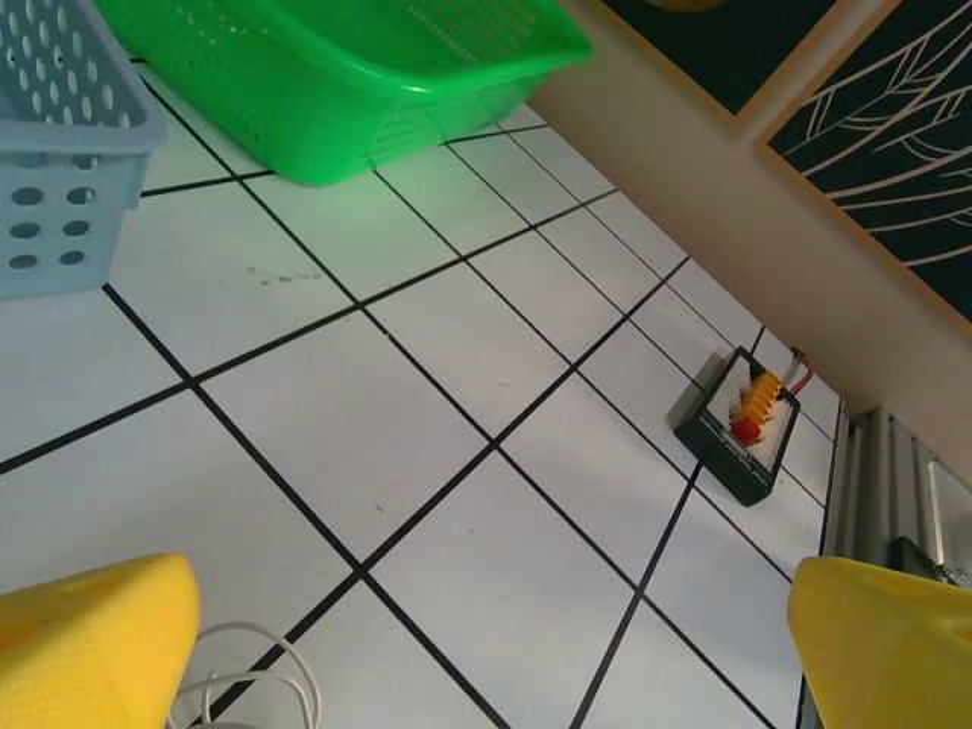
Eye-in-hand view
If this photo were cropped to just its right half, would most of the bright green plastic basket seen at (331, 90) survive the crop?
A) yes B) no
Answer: B) no
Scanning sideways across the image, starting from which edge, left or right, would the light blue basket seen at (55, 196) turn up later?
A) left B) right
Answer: B) right
